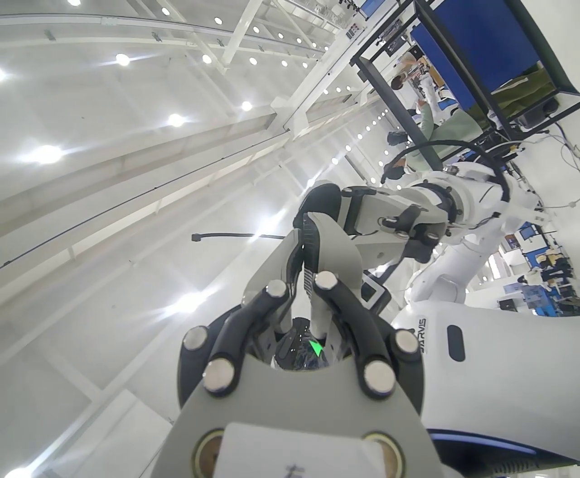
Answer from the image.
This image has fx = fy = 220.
(1) From the camera's viewpoint, is point [268, 280] closer in than point [120, 94]? Return a boolean.
Solution: true
(2) Tell me the distance from the viewpoint to point [158, 300]. Give it in m.
Solution: 3.8 meters
(3) What depth would a depth sensor at the camera report for point [233, 198], in m?
Solution: 4.9 meters
(4) Distance, point [204, 194] to point [120, 94], in m?
Solution: 2.3 meters
